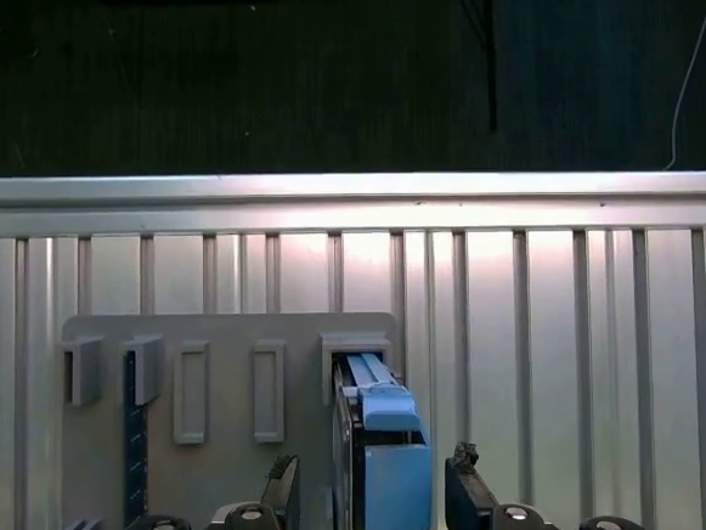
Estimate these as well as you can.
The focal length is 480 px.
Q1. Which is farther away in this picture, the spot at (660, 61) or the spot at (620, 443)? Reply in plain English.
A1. The spot at (660, 61) is the more distant one.

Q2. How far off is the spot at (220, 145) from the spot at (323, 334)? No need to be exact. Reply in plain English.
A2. Best guess: 93 cm.

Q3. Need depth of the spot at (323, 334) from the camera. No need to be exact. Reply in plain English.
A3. About 29 cm from the camera.

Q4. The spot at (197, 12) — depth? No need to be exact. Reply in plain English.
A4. Its depth is about 112 cm.

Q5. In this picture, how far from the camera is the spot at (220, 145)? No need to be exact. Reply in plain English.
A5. 111 cm, roughly.

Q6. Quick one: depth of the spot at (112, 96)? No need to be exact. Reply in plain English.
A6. About 111 cm from the camera.

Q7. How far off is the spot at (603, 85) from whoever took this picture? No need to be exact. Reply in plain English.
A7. It's 117 cm away.

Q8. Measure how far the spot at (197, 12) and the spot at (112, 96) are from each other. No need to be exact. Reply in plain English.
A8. roughly 28 cm

